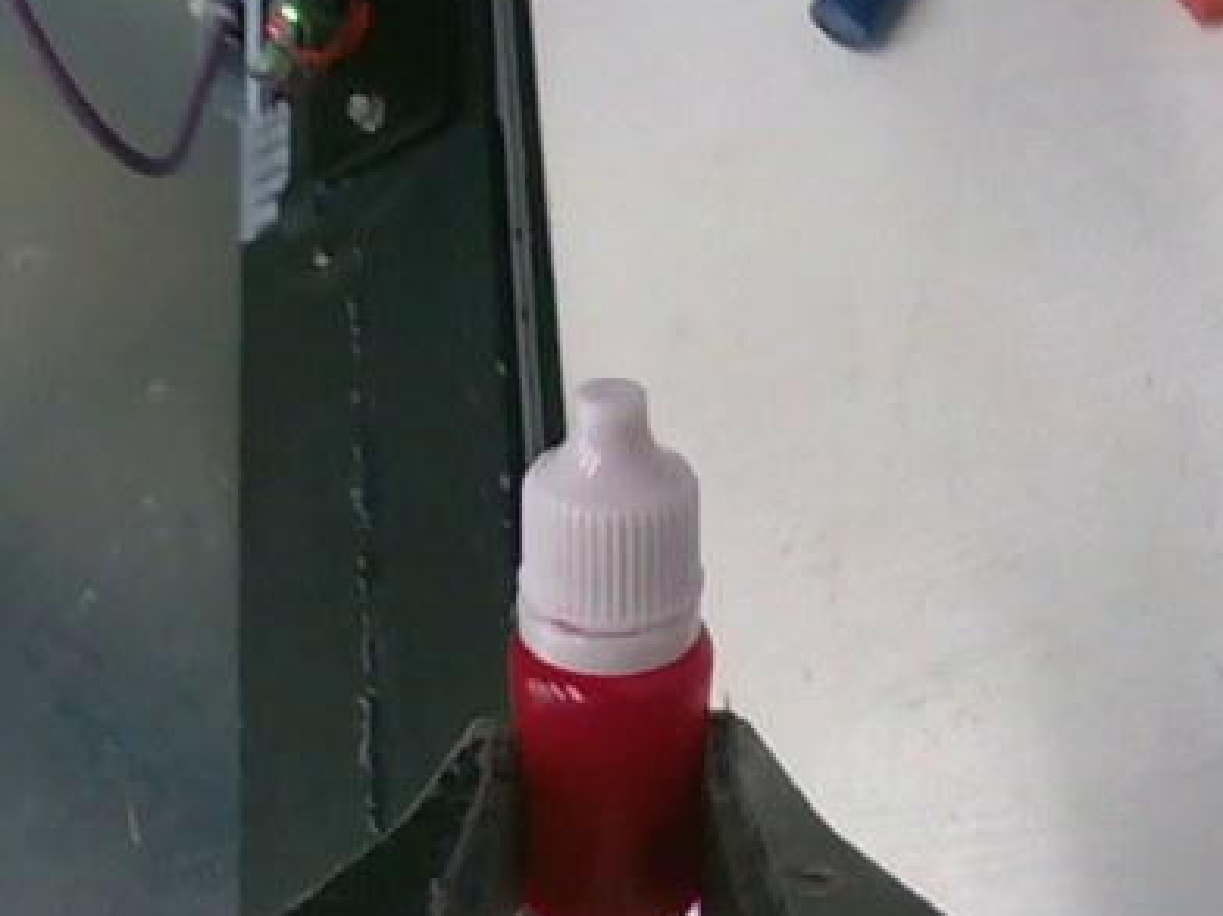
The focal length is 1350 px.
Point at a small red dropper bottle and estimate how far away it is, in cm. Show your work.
Position in the image: (611, 658)
Edges: (511, 664), (711, 664)
Apparent size = 711 - 511 = 200 px
Real size ≈ 1.9 cm
Depth = focal length × real size / apparent size = 1350 × 1.9 / 200 = 12.8 cm
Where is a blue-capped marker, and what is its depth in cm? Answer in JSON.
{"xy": [861, 1], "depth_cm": 37.1}
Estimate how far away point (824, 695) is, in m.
0.358
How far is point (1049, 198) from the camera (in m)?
0.347
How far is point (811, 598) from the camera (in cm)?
36.5
